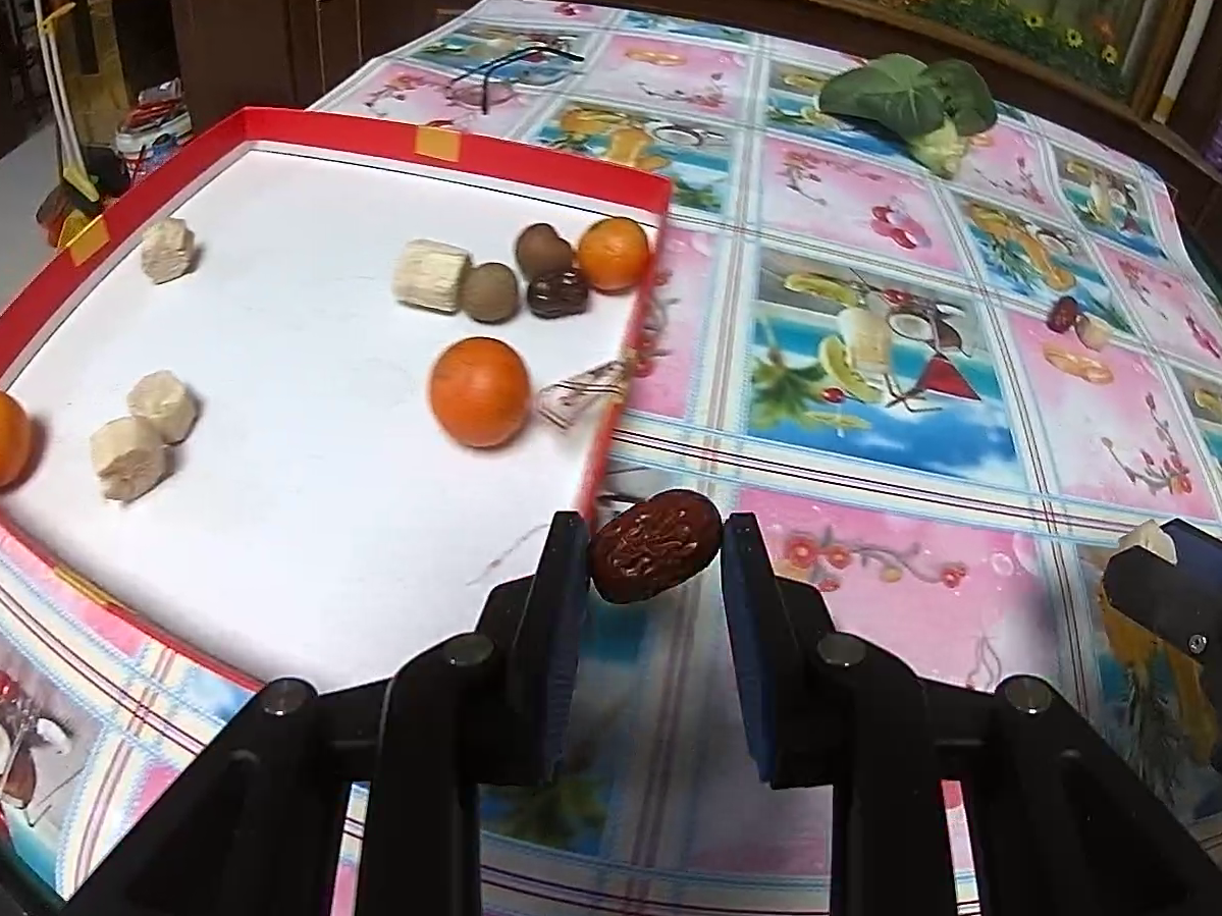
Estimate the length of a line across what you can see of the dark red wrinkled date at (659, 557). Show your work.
True size ≈ 1.8 cm
Edge pixels: (633, 504), (675, 587)
Apparent size = √((675 − 633)² + (587 − 504)²) = 93 px
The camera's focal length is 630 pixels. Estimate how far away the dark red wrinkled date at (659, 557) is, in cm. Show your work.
Distance from the camera = focal length × true size / apparent size = 630 × 1.8 / 93 = 12.2 cm
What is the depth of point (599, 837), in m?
0.122
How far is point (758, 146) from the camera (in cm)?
40.2
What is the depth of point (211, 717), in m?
0.119
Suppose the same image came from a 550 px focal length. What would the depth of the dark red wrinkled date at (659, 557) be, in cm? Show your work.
Distance from the camera = focal length × true size / apparent size = 550 × 1.8 / 93 = 10.6 cm
